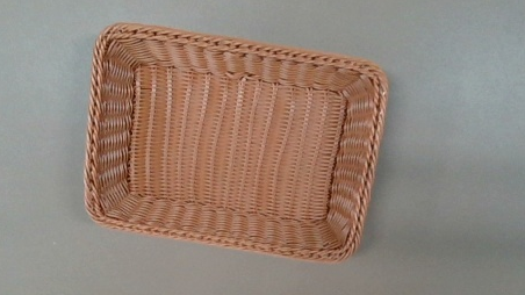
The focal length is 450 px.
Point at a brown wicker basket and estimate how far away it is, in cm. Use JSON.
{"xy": [229, 143], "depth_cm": 59.3}
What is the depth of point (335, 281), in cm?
63.3
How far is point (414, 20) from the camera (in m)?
0.560
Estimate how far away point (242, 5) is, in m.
0.563
